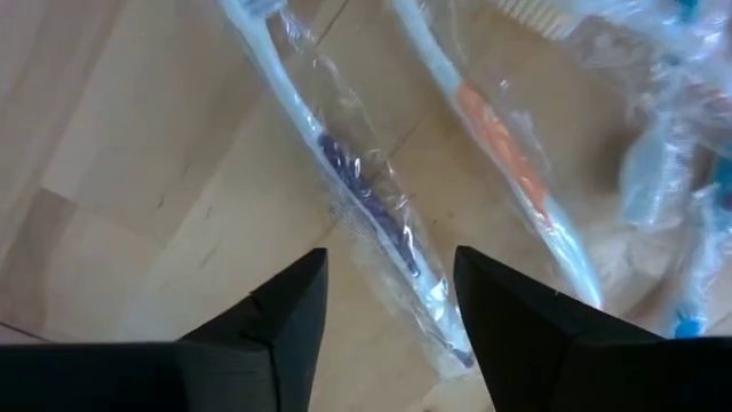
Prompt: in the picture how much farther away the spot at pixel (645, 275) is than the blue-handled wrapped toothbrush at (366, 206)
Tell me briefly.
Response: 2.1 centimeters, approximately.

Prompt: how far away is the spot at pixel (437, 301) from the camera in this shot
Tell me briefly.
Response: Looks like 15.3 centimeters.

Prompt: Could you tell me how far apart the blue-handled wrapped toothbrush at (366, 206) and the spot at pixel (191, 236) really are? Tell me briefly.
Response: Best guess: 6.4 centimeters.

Prompt: As seen in the photo, which lies farther from the camera: the spot at pixel (90, 63) or the spot at pixel (55, 307)? Answer in a sentence.
Response: It would be the spot at pixel (55, 307).

Prompt: Give me the depth of the spot at pixel (157, 234). Answer in a sentence.
Response: It's roughly 13.2 centimeters from the lens.

Prompt: dist the spot at pixel (157, 234) to the spot at pixel (55, 307)? Tell me briefly.
Response: Estimated: 5.3 centimeters.

Prompt: How far back from the lens is the spot at pixel (191, 236)? Tell me briefly.
Response: About 13.4 centimeters from the camera.

